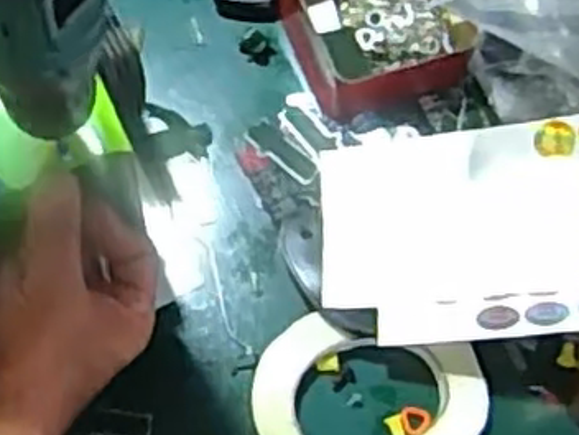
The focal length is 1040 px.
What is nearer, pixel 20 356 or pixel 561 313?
pixel 20 356

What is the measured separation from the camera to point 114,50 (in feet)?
1.800

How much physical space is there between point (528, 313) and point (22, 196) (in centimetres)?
27.3

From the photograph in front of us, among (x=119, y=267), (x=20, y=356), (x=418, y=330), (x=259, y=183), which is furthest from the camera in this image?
(x=259, y=183)

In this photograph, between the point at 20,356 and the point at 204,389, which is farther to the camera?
the point at 204,389

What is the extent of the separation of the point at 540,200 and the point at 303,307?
147 mm

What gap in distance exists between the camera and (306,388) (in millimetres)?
597

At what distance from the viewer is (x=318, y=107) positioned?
0.659 meters

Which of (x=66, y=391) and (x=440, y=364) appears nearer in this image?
(x=66, y=391)

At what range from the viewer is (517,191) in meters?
0.585

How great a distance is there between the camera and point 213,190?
644 millimetres

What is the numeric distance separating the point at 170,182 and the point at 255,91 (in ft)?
0.268

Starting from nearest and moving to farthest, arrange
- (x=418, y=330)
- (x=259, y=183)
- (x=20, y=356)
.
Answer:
(x=20, y=356)
(x=418, y=330)
(x=259, y=183)

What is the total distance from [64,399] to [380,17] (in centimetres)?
33.7

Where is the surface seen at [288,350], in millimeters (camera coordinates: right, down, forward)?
(-1, 76, 600)

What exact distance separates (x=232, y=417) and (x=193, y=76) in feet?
0.716

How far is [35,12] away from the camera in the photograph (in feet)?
1.037

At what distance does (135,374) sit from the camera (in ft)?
1.973

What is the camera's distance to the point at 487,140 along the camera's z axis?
0.600 meters

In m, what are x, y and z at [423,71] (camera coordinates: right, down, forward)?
(0.080, -0.088, 0.627)

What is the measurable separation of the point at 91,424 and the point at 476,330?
222 millimetres

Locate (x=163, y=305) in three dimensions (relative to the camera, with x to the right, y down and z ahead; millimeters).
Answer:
(-74, 52, 611)

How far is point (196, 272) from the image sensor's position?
2.048 ft
